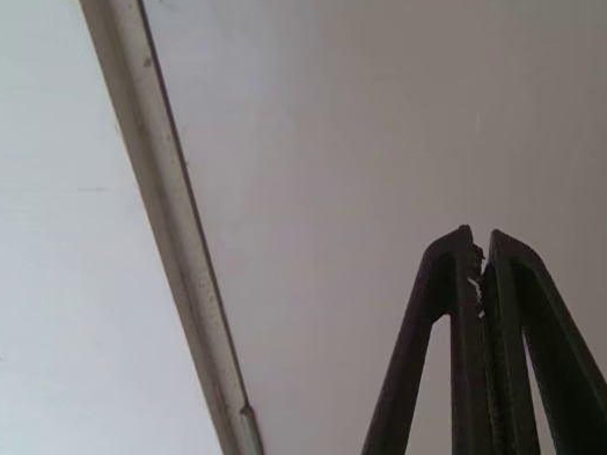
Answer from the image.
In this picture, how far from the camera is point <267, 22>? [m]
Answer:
0.615 m
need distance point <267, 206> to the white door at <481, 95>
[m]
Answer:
0.225 m
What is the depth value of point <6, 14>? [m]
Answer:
0.611 m
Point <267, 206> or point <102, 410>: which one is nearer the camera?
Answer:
Point <267, 206>
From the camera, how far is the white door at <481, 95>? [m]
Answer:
0.622 m
